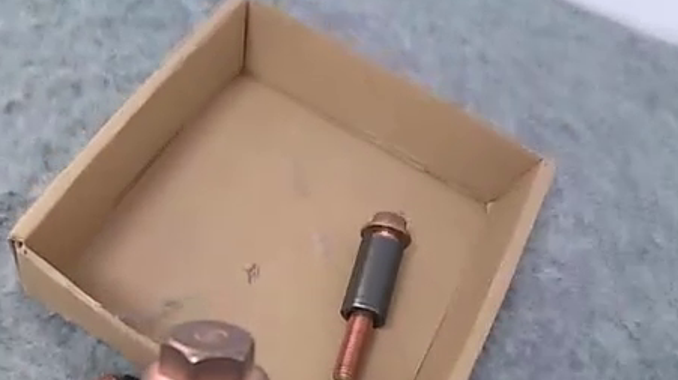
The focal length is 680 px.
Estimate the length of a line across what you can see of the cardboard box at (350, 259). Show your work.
Physical size ≈ 15.7 cm
Edges: (98, 132), (487, 328)
Size in pixels = √((487 − 98)² + (328 − 132)²) = 436 px
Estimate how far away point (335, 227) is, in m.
0.291
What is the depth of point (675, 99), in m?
0.357
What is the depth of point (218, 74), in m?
0.305
